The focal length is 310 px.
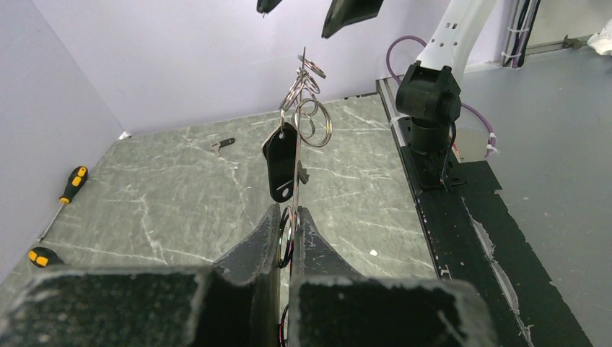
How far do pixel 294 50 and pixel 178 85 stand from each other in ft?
1.02

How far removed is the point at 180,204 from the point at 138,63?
40.1 centimetres

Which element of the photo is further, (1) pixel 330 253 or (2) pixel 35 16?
(2) pixel 35 16

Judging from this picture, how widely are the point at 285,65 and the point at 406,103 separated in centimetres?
38.2

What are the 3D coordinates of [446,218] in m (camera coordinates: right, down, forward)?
(0.200, 0.061, 0.439)

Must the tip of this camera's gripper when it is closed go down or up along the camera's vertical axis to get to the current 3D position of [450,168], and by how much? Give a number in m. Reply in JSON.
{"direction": "up", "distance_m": 0.029}

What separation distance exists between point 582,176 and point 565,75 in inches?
12.20

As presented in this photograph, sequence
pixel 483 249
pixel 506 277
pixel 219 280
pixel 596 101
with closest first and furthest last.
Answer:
pixel 219 280 → pixel 506 277 → pixel 483 249 → pixel 596 101

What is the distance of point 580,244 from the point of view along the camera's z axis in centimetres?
37.3

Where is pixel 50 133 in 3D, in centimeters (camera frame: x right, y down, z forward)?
(-54.4, -9.0, 65.6)

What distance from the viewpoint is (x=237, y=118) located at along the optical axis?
0.78 meters

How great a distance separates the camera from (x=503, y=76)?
675 millimetres

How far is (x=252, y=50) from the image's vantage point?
726 millimetres

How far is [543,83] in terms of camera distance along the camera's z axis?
62.6 centimetres

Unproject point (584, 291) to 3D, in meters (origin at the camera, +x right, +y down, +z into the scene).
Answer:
(0.305, 0.126, 0.336)

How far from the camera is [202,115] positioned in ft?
2.77

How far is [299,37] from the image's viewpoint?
706mm

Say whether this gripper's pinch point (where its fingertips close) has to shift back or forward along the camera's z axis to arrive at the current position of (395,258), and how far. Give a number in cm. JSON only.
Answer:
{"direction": "forward", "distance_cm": 26.6}

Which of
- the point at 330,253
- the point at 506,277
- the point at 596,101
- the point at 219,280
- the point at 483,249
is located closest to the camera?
the point at 219,280

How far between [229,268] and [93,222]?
65.9 cm

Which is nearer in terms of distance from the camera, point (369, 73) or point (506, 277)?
point (506, 277)

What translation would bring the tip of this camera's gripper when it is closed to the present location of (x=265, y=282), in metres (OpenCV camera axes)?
(-0.002, 0.003, -0.089)

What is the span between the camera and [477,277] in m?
0.37

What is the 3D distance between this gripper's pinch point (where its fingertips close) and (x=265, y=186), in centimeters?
42.8

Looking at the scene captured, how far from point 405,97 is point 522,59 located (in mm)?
428

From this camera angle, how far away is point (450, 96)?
43.6cm

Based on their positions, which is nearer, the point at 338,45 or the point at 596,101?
the point at 596,101
